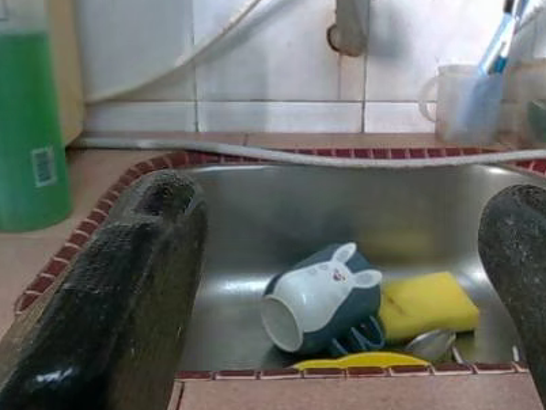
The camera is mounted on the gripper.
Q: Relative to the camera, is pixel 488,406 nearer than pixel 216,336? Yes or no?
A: yes
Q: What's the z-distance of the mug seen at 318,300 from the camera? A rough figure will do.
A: approximately 49cm
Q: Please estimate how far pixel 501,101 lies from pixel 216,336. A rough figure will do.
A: approximately 38cm
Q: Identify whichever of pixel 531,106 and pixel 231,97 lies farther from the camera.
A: pixel 231,97
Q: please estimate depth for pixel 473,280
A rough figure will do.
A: approximately 58cm
